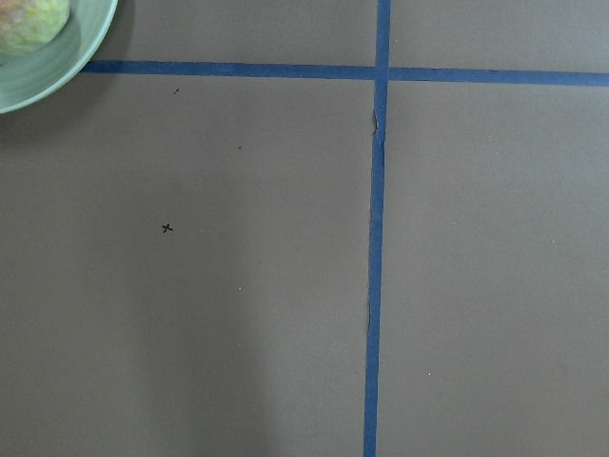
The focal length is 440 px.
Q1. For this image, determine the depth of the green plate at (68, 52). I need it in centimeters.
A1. The green plate at (68, 52) sits about 31.9 cm away.

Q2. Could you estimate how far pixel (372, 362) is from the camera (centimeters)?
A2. About 35.9 cm.

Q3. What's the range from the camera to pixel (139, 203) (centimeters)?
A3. Pixel (139, 203) sits about 34.7 cm away.

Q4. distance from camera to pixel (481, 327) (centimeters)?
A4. Depth: 35.9 cm.

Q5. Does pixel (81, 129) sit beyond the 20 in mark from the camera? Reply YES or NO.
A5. NO

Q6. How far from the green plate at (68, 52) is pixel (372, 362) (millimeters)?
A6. Somewhere around 331 mm.

